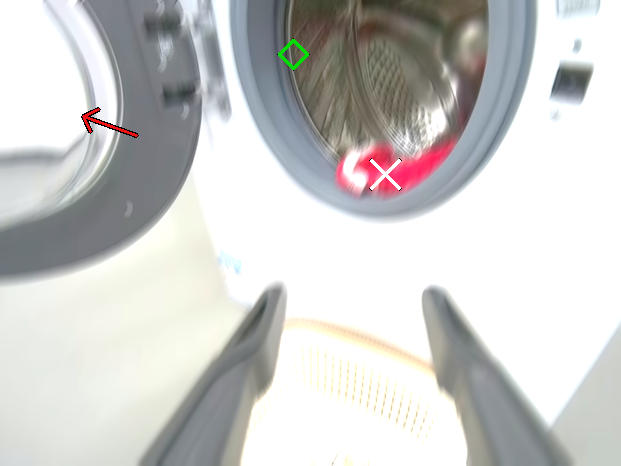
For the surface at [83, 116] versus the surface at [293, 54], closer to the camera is the surface at [83, 116].
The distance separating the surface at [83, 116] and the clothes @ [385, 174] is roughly 35.7 centimetres.
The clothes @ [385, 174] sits 41.0 centimetres from the camera.
